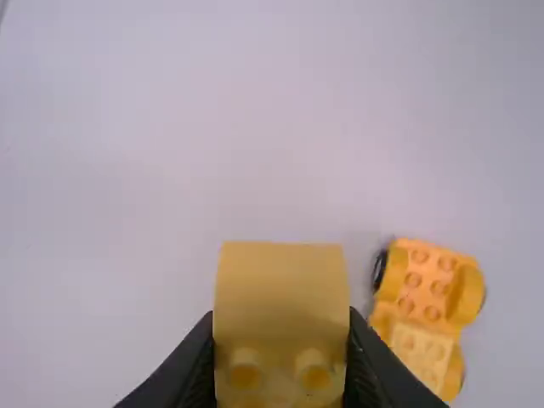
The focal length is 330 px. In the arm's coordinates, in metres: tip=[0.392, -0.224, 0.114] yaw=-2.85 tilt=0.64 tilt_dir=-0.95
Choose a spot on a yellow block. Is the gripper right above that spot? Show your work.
Yellow block: at (280, 293)
Where the gripper would land: (280, 327)
Gap right in the image ~ 0.003 m
Gap up in the image ~ 0.011 m
Image right, in the arm's axes = (cos(yaw), sin(yaw)) = (cos(-2.85), sin(-2.85)) = (-0.958, -0.287)
Image up, in the arm's axes = (-sin(yaw), cos(yaw)) = (0.287, -0.958)
Move = gap right * image right + gap up * image up = 0.003 * (-0.958, -0.287) + 0.011 * (0.287, -0.958) = (0.000, -0.011) m
Target = tip + move = (0.392, -0.224) + (0.000, -0.011) = (0.392, -0.235) m
Length of the move = sqrt(0.000**2 + (-0.011)**2) = 0.011 m
Lined up (within 0.02 m)? 0.011 < 0.02, so yes
